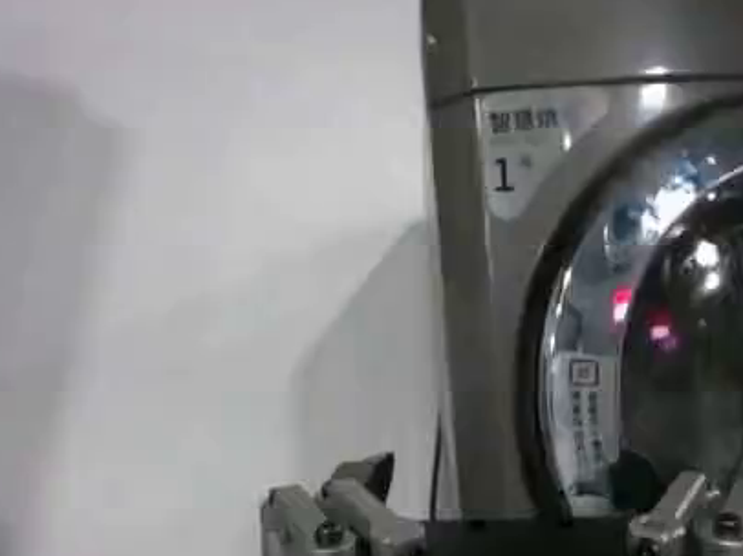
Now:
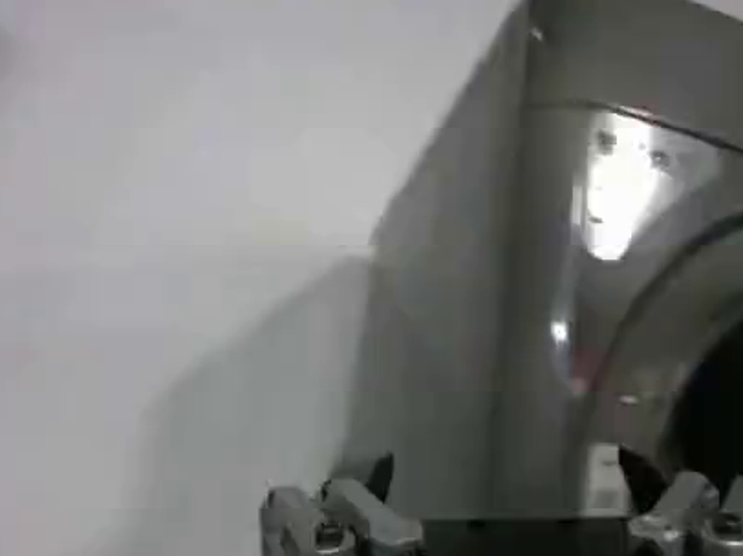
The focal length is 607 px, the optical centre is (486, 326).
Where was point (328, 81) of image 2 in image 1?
[348, 73]
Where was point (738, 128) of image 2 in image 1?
[624, 58]
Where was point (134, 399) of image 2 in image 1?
[271, 382]
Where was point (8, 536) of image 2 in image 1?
[218, 494]
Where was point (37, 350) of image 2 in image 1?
[197, 361]
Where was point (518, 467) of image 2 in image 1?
[477, 393]
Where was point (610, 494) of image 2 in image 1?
[548, 400]
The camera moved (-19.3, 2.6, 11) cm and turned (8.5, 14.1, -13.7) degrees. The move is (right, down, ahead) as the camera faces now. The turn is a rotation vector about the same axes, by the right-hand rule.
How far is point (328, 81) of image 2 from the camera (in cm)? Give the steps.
Match in image 1: (348, 73)
Lens distortion: small
With the camera's turn undone = (348, 73) rotated by (-8.5, -14.1, 13.7) degrees = (250, 114)
Disparity in x = 250 - 328 = -78 px
Pixels from centre = 250 - 486 = -236 px
Depth = (focal length × move right - pixels from centre × move ahead) / disparity = (607 × (-19.3) - (-236) × 11) / (-78) = (-11715.1 - (-2596)) / (-78) = -9119.1 / (-78) = 116.9 cm
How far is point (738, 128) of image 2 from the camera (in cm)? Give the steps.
Match in image 1: (624, 58)
Lens distortion: small
With the camera's turn undone = (624, 58) rotated by (-8.5, -14.1, 13.7) degrees = (515, 186)
Disparity in x = 515 - 738 = -223 px
Pixels from centre = 515 - 486 = 29 px
Depth = (focal length × move right - pixels from centre × move ahead) / disparity = (607 × (-19.3) - 29 × 11) / (-223) = (-11715.1 - 319) / (-223) = -12034.1 / (-223) = 54.0 cm
